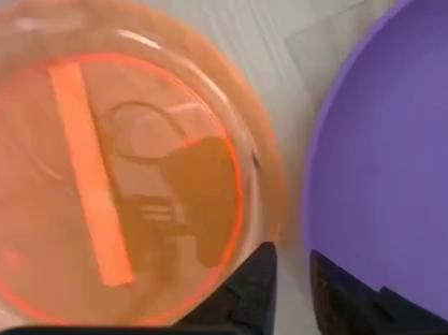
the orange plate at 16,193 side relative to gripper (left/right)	left
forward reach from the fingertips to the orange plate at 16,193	2 inches
